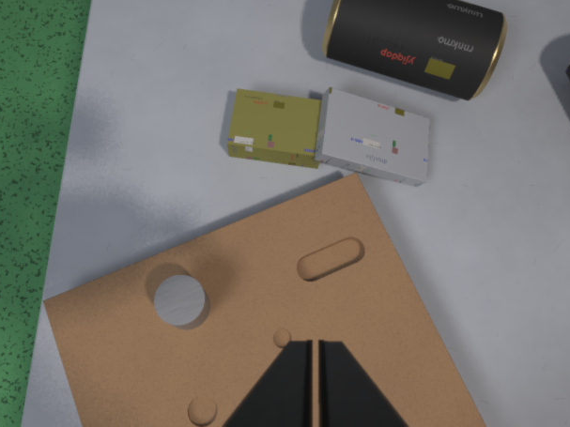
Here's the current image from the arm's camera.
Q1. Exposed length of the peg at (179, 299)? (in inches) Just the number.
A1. 1.4

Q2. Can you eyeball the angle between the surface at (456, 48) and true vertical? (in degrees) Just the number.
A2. 53

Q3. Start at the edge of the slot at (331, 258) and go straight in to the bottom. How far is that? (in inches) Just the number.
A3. 0.3

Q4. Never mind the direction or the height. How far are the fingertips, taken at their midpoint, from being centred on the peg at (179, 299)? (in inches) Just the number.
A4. 2.7

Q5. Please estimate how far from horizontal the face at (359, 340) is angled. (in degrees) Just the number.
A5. 0

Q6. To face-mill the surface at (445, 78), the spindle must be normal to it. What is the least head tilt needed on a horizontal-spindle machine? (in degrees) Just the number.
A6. 12

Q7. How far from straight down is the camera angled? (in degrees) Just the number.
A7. 17

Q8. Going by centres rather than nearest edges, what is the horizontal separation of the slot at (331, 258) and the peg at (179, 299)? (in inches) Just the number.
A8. 3.8

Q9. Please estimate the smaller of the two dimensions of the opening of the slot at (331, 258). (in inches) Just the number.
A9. 0.7

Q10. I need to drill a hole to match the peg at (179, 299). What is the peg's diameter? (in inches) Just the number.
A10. 1.1

